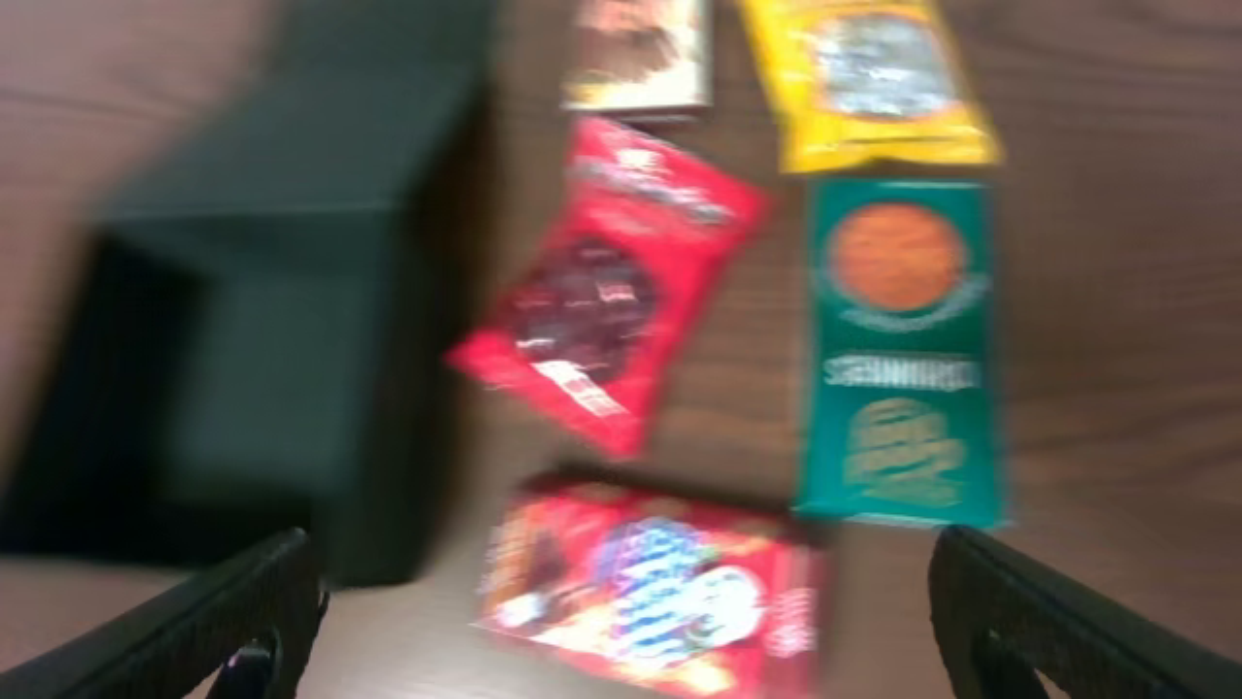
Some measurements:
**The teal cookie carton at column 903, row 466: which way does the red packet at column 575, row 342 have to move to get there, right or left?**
right

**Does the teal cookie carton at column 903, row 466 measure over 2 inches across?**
yes

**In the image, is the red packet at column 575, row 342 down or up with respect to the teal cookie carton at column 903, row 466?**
up

